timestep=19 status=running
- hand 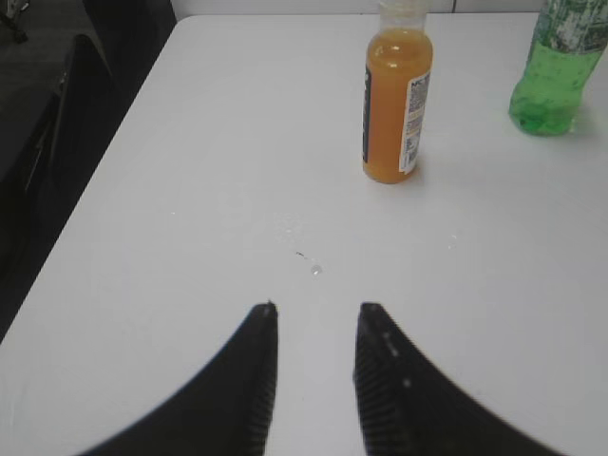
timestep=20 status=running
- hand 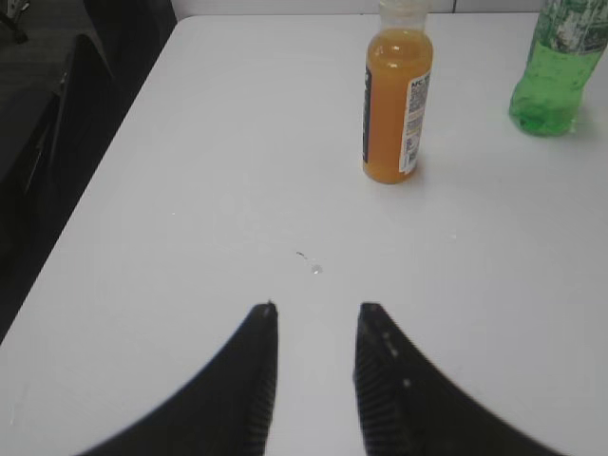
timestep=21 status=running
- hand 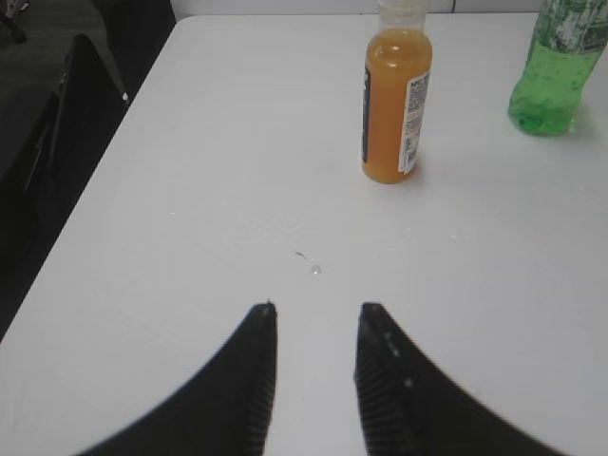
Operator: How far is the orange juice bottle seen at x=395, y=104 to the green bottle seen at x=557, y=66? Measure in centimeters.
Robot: Approx. 16.1 cm.
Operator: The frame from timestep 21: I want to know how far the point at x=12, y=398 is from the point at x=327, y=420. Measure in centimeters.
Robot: Approx. 23.4 cm.
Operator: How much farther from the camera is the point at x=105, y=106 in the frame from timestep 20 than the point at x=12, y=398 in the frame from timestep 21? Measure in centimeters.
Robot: 40.4 cm.
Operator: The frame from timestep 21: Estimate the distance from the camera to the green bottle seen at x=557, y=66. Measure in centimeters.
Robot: Approx. 41.3 cm.
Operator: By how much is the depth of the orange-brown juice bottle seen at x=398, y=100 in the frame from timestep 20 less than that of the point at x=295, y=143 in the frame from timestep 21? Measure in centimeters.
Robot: 13.1 cm.
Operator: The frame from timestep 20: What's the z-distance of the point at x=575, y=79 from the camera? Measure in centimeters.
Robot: Approx. 41.8 cm.
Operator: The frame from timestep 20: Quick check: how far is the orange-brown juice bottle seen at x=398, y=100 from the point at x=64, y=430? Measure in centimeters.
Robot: Approx. 34.4 cm.
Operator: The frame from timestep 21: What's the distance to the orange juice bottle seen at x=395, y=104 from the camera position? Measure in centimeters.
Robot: Approx. 37.0 cm.
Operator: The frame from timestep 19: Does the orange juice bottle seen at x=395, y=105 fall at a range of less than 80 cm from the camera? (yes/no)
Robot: Yes.
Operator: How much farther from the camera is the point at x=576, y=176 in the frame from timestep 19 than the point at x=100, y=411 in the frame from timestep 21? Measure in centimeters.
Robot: 10.1 cm.
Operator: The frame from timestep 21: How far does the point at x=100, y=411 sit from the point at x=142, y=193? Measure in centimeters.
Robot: Approx. 21.0 cm.
